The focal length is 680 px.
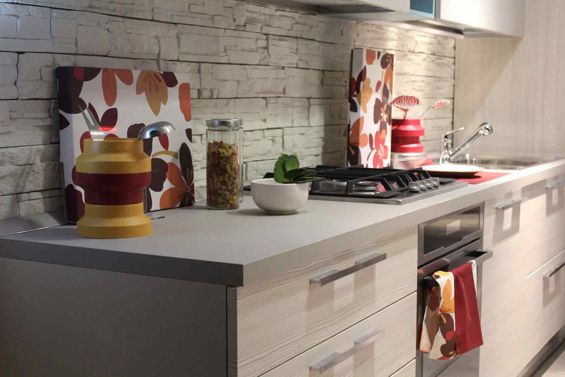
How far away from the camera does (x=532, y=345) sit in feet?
10.3

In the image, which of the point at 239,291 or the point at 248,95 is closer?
the point at 239,291

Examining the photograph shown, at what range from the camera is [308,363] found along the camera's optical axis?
1476 mm

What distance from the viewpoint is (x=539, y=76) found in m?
3.76

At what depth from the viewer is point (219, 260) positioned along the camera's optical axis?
4.16ft

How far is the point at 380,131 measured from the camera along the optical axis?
3053 millimetres

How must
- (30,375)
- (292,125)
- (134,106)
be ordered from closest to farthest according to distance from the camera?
1. (30,375)
2. (134,106)
3. (292,125)

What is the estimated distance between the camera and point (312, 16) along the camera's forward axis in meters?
2.69

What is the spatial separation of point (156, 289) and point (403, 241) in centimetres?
82

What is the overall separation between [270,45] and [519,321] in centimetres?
160

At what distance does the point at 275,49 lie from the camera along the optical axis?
2.49m

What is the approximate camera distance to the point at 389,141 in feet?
10.3

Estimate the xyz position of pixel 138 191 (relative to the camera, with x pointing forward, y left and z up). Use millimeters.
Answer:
(1567, 331, -6)

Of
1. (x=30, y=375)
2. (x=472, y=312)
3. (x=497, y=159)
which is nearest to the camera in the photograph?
(x=30, y=375)

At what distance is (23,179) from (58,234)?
0.17m

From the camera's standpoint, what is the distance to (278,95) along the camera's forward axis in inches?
99.3

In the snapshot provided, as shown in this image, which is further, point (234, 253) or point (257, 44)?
point (257, 44)

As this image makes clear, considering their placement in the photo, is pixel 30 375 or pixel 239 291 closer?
pixel 239 291

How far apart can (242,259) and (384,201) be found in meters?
0.87

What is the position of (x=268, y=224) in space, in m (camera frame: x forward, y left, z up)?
(1.71, 0.03, -0.09)

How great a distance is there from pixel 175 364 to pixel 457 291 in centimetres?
112

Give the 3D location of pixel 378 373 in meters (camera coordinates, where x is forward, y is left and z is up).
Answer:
(1.80, -0.25, -0.49)

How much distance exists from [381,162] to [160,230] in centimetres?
165
